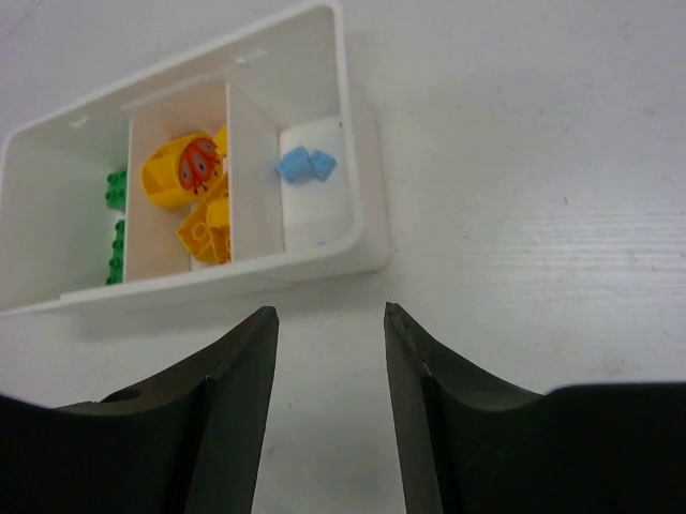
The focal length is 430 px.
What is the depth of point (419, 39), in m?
0.30
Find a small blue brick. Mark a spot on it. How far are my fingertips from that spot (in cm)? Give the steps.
Where the fingertips would meet: at (330, 314), depth ≈ 14.9 cm
Small blue brick: at (296, 168), depth ≈ 29.7 cm
Forward = object depth − fingertip depth = 29.7 − 14.9 = 14.8 cm
Right of the fingertips ≈ -2.9 cm
Down from the fingertips ≈ -8.3 cm
Distance = √(forward² + right² + down²) = √(14.8² + (-2.9)² + (-8.3)²) = 17.2 cm
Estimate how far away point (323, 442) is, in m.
0.27
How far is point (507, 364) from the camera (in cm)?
24.1
